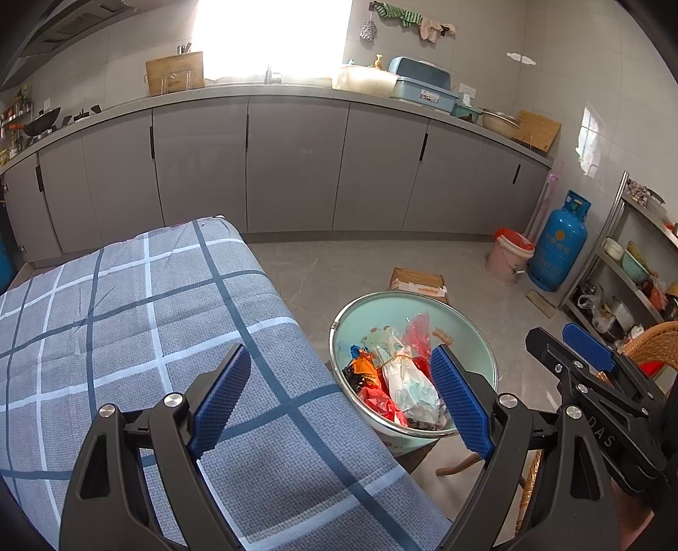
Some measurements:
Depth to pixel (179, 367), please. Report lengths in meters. 0.226 meters
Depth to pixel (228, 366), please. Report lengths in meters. 0.091 meters
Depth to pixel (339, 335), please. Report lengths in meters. 0.320 meters
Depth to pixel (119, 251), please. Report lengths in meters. 0.340 meters
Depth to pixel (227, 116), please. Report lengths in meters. 0.830 meters
